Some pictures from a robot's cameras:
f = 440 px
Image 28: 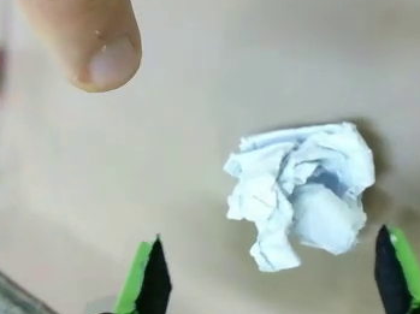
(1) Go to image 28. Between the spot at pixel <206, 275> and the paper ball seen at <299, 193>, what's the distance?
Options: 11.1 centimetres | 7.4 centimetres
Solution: 7.4 centimetres
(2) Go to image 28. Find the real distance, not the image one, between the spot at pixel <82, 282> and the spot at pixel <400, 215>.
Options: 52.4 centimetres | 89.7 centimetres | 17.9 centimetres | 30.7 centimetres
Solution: 17.9 centimetres
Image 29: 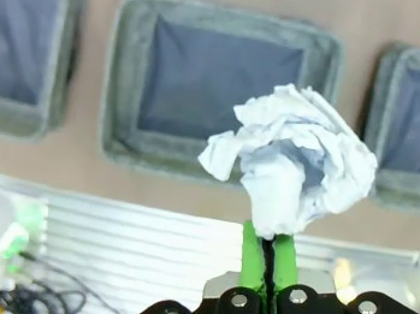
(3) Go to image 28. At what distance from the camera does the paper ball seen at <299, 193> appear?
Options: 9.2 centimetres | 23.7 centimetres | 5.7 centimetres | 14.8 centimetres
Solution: 14.8 centimetres
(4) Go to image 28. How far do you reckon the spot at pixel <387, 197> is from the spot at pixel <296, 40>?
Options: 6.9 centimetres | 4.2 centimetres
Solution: 6.9 centimetres
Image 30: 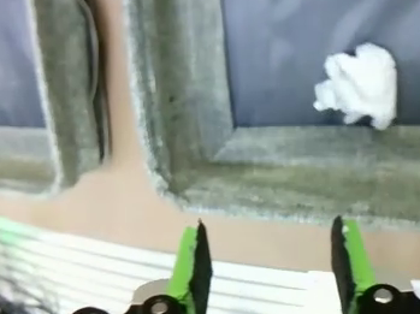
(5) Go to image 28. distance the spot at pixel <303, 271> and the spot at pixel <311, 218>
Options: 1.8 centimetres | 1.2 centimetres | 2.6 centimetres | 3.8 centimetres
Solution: 3.8 centimetres
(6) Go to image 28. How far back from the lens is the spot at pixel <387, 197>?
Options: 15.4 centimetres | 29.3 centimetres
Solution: 15.4 centimetres
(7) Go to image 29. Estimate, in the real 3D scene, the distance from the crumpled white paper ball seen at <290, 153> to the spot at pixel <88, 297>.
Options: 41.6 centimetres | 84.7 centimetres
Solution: 84.7 centimetres
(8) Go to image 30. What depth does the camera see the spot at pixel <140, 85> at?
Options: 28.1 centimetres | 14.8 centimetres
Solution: 28.1 centimetres
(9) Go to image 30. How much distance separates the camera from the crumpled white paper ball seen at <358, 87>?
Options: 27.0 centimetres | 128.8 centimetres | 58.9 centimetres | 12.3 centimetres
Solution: 27.0 centimetres
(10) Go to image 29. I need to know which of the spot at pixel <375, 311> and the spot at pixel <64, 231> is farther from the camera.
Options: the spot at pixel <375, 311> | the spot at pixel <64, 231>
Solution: the spot at pixel <64, 231>
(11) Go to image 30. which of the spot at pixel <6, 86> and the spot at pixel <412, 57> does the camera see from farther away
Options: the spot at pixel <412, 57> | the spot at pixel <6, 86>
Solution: the spot at pixel <6, 86>
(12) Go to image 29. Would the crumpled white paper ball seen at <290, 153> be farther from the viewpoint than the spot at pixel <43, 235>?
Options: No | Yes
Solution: No
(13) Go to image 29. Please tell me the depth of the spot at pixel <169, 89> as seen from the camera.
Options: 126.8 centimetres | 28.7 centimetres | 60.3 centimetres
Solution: 60.3 centimetres
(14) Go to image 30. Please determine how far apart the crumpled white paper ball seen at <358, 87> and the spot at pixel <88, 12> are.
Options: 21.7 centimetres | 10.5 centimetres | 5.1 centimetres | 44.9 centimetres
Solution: 21.7 centimetres
